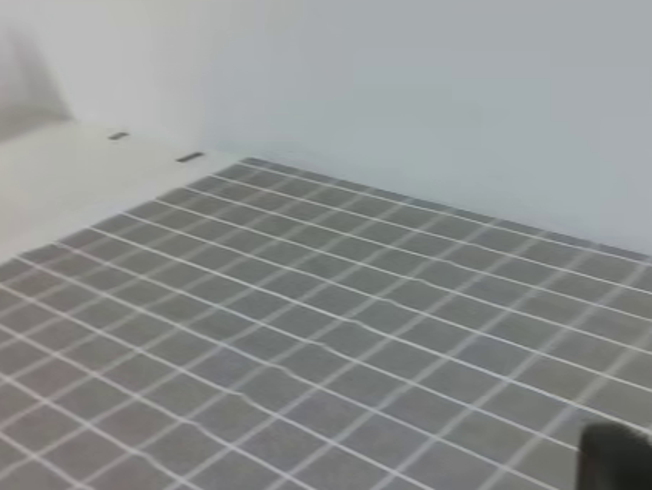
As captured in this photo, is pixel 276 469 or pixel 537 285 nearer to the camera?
pixel 276 469

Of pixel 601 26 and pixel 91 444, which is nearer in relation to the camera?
pixel 91 444

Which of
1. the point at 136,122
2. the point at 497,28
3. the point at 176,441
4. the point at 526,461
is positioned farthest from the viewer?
the point at 136,122

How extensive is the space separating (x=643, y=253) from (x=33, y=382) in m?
0.468

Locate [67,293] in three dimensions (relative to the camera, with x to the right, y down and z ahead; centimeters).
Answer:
(-20.7, 3.9, 75.3)

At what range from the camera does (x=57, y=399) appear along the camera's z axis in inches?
24.01

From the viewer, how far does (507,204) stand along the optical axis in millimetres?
810

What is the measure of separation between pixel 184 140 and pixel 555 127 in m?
0.480

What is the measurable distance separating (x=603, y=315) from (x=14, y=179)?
64.5 centimetres

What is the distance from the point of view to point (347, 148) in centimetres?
91.4

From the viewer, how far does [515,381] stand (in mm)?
588

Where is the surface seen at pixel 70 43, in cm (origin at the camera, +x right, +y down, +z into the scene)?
(-31.0, -24.3, 116.2)

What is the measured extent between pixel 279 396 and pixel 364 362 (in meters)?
0.064

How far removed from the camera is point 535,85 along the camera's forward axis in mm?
750

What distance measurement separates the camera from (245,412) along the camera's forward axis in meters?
0.580

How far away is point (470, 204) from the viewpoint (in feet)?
2.747

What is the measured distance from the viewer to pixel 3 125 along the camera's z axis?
1.200 m

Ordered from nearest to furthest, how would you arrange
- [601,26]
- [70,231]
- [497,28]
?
[601,26], [497,28], [70,231]

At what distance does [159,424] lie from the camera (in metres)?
0.575

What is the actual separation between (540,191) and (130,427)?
398 millimetres

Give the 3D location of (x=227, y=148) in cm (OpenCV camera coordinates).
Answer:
(-10.8, -10.5, 103.7)

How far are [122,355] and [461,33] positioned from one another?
1.232 feet

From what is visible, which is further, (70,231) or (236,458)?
(70,231)
